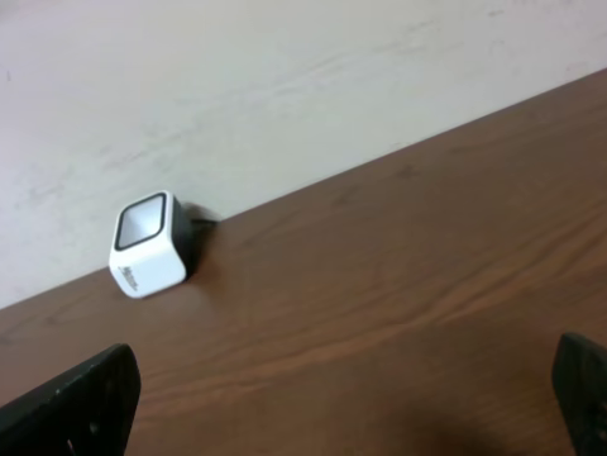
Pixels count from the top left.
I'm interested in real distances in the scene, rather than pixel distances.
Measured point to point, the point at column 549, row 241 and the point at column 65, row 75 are 23 inches apart.
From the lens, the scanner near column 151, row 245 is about 20 inches away.
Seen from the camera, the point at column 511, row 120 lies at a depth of 21 inches.
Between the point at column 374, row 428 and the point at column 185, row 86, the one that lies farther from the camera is the point at column 185, row 86.
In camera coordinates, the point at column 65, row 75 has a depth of 22 inches.
